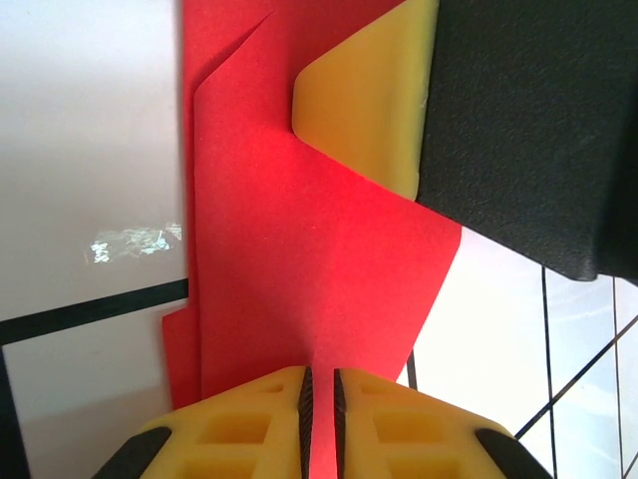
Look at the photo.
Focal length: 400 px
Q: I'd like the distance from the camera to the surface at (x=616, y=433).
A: Roughly 25.6 cm from the viewpoint.
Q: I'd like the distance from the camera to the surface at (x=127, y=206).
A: Roughly 7.4 cm from the viewpoint.
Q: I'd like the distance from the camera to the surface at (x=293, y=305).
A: Roughly 9.6 cm from the viewpoint.
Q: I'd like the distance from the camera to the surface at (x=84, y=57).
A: Roughly 7.0 cm from the viewpoint.
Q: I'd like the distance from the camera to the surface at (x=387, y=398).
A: Roughly 7.4 cm from the viewpoint.
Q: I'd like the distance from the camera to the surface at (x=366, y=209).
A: Roughly 11.1 cm from the viewpoint.
